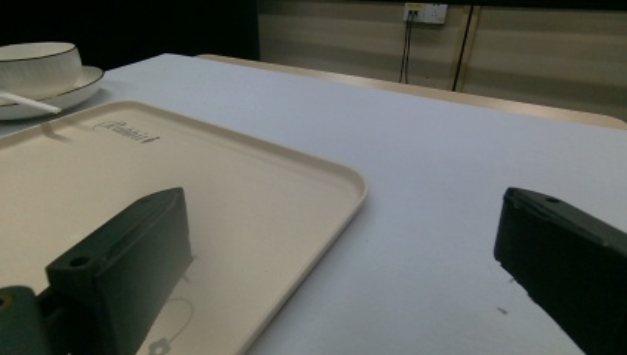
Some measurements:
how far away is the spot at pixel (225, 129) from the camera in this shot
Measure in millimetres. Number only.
343
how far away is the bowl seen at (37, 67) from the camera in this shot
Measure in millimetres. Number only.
396
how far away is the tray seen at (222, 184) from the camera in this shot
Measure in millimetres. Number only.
279
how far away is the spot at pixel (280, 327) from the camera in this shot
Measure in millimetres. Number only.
174
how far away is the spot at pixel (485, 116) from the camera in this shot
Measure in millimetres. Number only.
397
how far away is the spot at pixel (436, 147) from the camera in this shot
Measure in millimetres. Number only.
332
